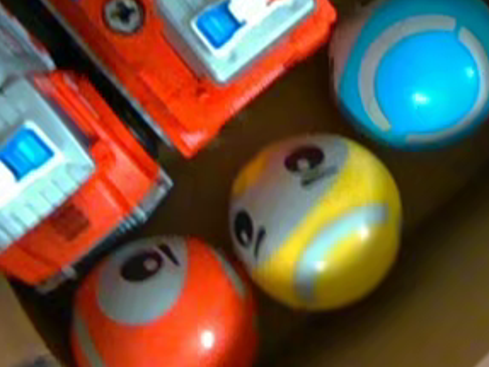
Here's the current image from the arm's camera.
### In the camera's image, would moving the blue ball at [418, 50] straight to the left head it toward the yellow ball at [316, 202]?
yes

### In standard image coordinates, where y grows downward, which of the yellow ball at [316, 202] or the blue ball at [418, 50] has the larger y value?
the yellow ball

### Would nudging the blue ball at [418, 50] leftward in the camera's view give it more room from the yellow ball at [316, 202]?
no

